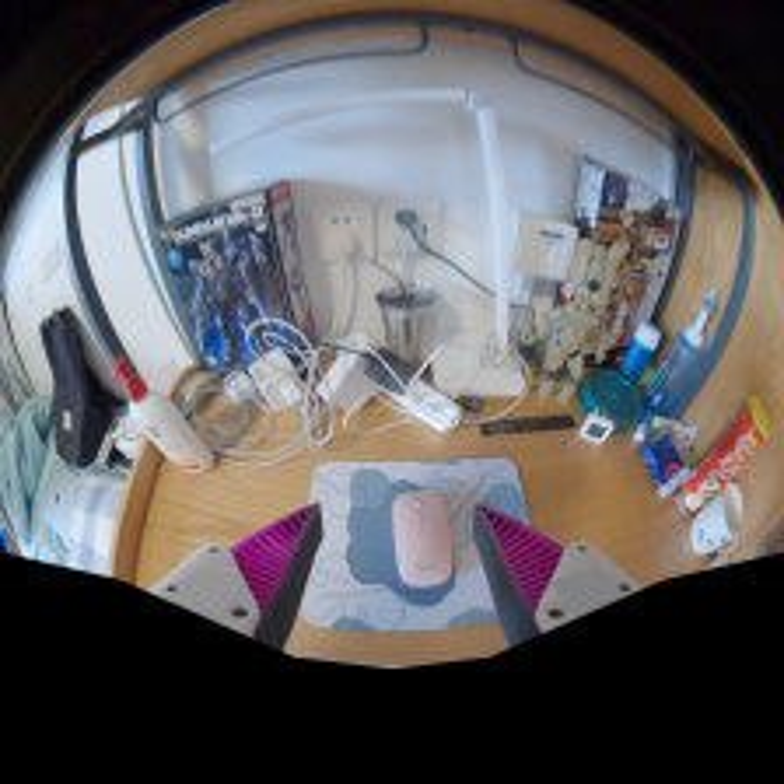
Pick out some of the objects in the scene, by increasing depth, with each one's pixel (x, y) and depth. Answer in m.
- white spray bottle: [152, 411]; 0.277 m
- blue floral mouse pad: [351, 579]; 0.285 m
- pink computer mouse: [421, 526]; 0.292 m
- gold bear figurine: [593, 320]; 0.336 m
- Gundam model box: [222, 267]; 0.347 m
- white power strip: [428, 404]; 0.394 m
- metal cup: [411, 320]; 0.398 m
- white desk lamp: [449, 365]; 0.469 m

